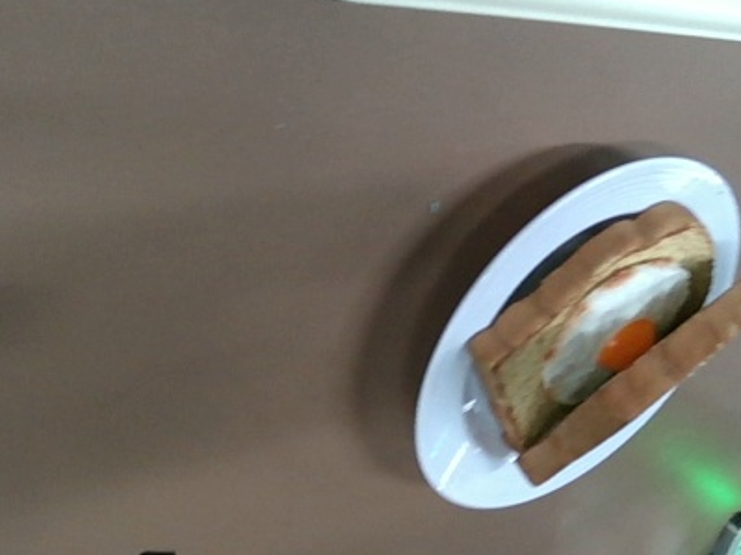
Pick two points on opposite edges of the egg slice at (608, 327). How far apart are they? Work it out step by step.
True size: about 8.6 cm
Opposite edges: (544, 379), (683, 269)
Size in pixels = sqrt((683 - 544)^2 + (379 - 269)^2) = 177 px
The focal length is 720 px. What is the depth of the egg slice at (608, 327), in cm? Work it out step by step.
Depth = focal length * true size / size in pixels = 720 * 8.6 / 177 = 35.0 cm
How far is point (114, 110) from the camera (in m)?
0.22
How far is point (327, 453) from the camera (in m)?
0.36
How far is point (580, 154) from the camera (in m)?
0.35
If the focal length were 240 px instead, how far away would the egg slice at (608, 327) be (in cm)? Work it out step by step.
Depth = focal length * true size / size in pixels = 240 * 8.6 / 177 = 11.7 cm
